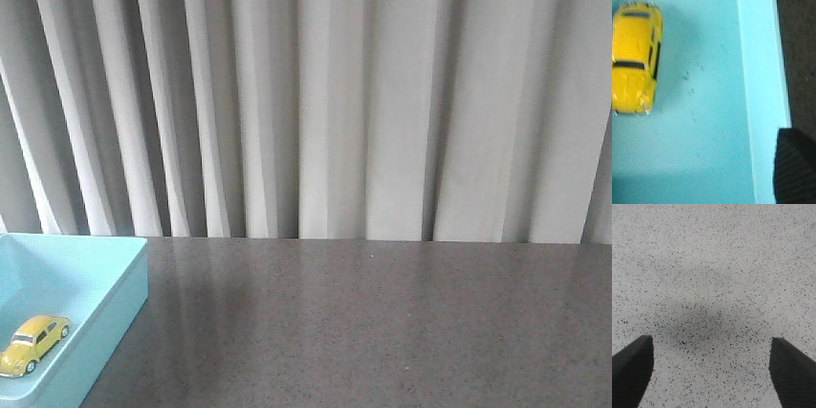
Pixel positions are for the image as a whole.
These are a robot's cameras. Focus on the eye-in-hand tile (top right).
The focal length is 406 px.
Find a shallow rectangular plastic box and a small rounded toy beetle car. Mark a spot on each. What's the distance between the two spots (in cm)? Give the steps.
Shallow rectangular plastic box: pixel (759, 32), depth ≈ 33.8 cm
Small rounded toy beetle car: pixel (633, 59), depth ≈ 34.3 cm
Gap across the image ≈ 10.8 cm
Depth gap = 34.3 − 33.8 = 0.5 cm
Distance = √(gap across the image² + depth gap²) = √(10.8² + 0.5²) = 10.8 cm
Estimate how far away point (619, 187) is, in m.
0.349
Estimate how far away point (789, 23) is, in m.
0.408
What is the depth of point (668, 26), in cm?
40.5
